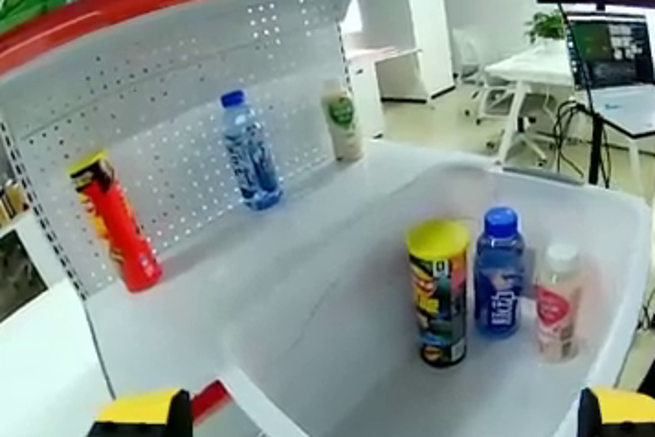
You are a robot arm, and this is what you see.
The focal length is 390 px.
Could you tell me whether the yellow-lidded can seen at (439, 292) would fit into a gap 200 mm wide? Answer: Yes
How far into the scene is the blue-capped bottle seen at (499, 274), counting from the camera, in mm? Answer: 454 mm
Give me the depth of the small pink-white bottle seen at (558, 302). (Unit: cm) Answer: 41.9 cm
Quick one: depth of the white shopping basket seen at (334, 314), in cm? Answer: 42.4 cm
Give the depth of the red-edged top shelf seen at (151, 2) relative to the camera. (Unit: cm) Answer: 27.1 cm
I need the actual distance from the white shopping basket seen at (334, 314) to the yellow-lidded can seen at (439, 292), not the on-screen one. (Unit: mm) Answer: 121 mm
